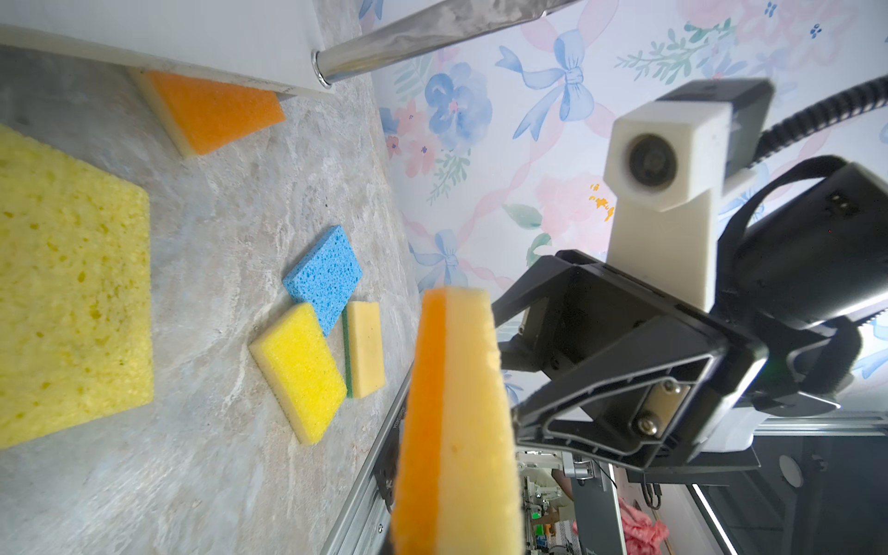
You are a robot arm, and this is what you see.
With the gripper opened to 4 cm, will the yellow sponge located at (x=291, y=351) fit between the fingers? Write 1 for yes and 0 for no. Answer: 0
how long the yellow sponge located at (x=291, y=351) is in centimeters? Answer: 11.7 cm
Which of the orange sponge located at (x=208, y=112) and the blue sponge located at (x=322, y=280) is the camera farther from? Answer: The blue sponge
